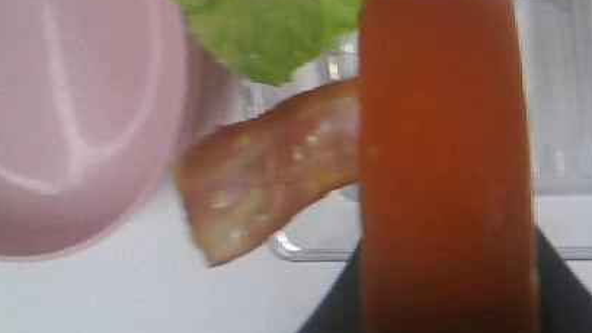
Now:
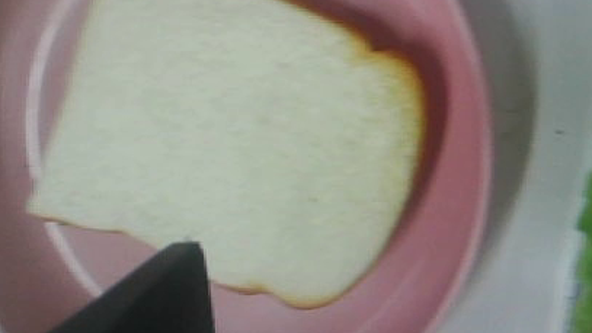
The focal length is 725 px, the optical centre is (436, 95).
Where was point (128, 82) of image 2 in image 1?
out of view
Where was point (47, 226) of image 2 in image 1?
out of view
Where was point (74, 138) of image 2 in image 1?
out of view
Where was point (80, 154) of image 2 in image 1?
out of view
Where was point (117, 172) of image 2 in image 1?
out of view
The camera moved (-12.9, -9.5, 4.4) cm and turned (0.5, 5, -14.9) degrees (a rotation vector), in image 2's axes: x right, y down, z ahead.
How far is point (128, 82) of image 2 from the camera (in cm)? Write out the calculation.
In image 1: out of view, so can't triangulate
Depth: about 25.0 cm
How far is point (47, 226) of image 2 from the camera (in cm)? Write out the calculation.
In image 1: out of view, so can't triangulate
Depth: about 28.8 cm
